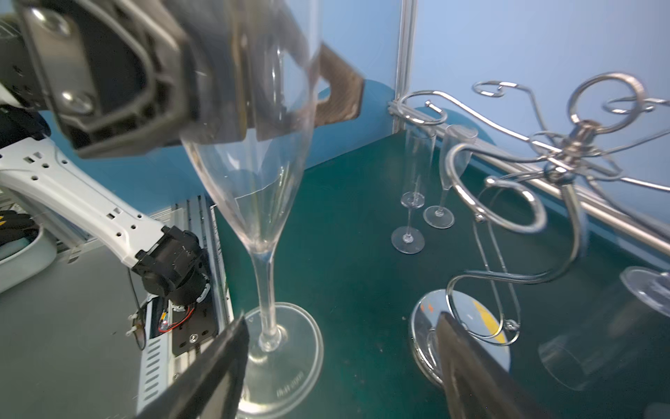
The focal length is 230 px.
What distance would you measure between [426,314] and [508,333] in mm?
126

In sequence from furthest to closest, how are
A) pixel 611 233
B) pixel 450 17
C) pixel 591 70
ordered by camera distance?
pixel 450 17, pixel 611 233, pixel 591 70

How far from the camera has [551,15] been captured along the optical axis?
1.487 feet

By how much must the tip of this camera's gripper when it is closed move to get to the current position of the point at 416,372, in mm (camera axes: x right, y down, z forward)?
(119, 202, 255)

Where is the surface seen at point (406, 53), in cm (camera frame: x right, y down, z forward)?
(22.9, -42.7, 77.7)

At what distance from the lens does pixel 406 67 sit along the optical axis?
0.80 metres

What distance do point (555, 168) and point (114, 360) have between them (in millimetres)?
643

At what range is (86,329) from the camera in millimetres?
436

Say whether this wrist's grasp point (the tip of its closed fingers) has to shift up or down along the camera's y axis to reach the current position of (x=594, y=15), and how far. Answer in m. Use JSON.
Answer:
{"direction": "up", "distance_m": 0.336}

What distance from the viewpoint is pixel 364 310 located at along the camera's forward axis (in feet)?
1.38

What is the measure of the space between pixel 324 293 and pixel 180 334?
0.852 feet

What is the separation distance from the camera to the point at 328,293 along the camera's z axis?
0.45m

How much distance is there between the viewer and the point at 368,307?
0.42m

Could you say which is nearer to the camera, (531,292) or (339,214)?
(531,292)

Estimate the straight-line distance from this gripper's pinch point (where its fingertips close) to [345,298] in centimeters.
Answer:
37.3

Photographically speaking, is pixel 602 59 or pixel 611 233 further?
pixel 611 233

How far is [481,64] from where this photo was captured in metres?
0.60

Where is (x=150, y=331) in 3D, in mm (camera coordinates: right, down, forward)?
(-336, 236, 423)

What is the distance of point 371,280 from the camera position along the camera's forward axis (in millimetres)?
462

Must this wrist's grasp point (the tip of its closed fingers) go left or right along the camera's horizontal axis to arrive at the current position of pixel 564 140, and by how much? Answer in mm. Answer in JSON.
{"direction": "right", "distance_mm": 164}

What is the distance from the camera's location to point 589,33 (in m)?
0.42

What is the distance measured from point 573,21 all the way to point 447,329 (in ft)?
2.05

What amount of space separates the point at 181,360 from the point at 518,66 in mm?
860

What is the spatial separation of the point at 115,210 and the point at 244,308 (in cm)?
25.4

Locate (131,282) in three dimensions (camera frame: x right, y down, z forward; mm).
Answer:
(-439, 183, 500)

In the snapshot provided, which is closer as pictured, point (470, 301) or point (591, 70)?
point (470, 301)

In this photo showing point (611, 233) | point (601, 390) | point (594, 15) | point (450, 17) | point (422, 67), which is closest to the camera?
point (601, 390)
